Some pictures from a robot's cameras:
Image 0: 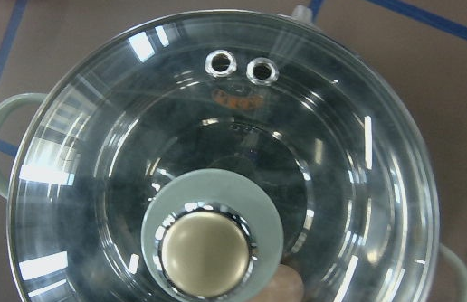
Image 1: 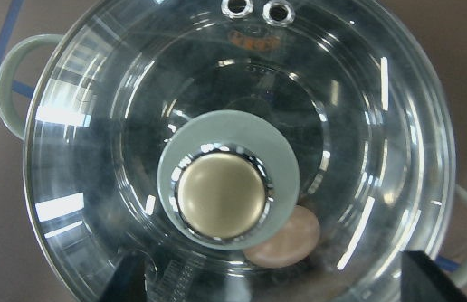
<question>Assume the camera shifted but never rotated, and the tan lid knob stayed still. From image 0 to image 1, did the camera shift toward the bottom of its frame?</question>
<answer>Yes</answer>
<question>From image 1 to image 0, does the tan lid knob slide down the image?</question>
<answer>Yes</answer>
